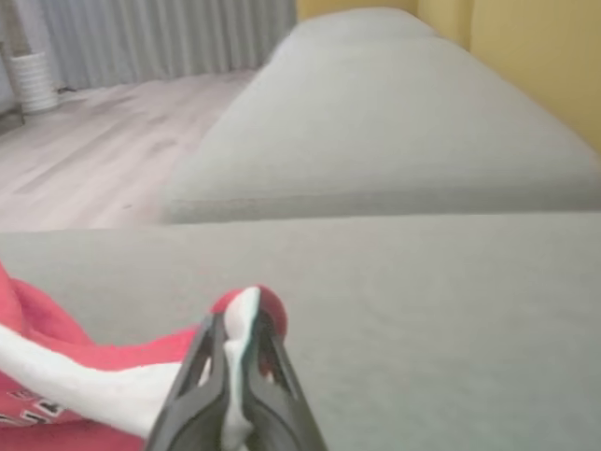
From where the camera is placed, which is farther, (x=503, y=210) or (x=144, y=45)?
(x=144, y=45)

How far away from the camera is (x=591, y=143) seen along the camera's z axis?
668 mm

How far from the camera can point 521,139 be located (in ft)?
1.99

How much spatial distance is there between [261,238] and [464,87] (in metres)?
0.58

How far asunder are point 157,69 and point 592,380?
12.682ft

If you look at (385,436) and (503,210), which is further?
(503,210)

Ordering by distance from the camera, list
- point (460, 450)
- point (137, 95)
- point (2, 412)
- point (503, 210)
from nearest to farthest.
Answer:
point (2, 412) → point (460, 450) → point (503, 210) → point (137, 95)

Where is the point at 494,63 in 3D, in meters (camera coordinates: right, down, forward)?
(0.429, -0.358, 1.160)

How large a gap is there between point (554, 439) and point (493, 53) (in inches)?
44.64

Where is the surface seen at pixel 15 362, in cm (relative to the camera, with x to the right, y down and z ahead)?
(-8.4, 4.0, 12.1)

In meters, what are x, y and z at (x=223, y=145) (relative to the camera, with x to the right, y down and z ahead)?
(-0.113, -0.116, 0.681)

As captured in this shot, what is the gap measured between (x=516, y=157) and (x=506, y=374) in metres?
0.40

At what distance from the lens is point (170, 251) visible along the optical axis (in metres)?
0.35

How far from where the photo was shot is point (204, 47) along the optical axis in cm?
356.0

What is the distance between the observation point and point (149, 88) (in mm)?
3406

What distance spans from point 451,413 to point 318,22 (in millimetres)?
2168

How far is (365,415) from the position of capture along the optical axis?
199 mm

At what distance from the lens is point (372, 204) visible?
55.4 cm

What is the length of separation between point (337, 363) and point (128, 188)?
1.51 m

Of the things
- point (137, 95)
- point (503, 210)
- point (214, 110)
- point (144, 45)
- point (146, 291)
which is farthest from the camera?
point (144, 45)

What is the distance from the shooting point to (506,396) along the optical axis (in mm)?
209

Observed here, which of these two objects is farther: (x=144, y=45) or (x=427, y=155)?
(x=144, y=45)

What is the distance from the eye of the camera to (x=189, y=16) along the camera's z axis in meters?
3.48
